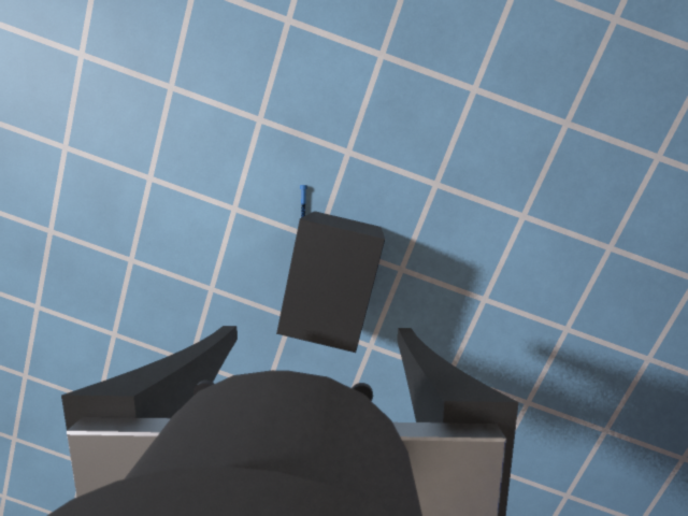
Operator: What left/right and up/down correction puts the bolt dead ahead of the jaws?
Robot: 0.014m left and 0.058m up.
Operator: Euclidean distance, fingertips → the block?
Robot: 0.031m.
Operator: Horizontal and vertical move so the jaws point at point (x=36, y=175)?
Robot: 0.194m left and 0.073m up.
Operator: How far to go forward till I'm level with the bolt?
Robot: 0.076m.
Operator: How far should the fingers shift up or down, in the wrist frame, to be in line with point (x=463, y=122)?
Robot: 0.104m up.
Operator: Determine how far the end effector tips are from point (x=12, y=307).
Robot: 0.247m.
Operator: Should the hand be moved left or right to match up with point (x=463, y=122)?
Robot: Right.
Operator: Tell me whether the jaws would still fall short of point (x=463, y=122) once pushed 0.1m along their axis. Return a boolean.
Robot: False
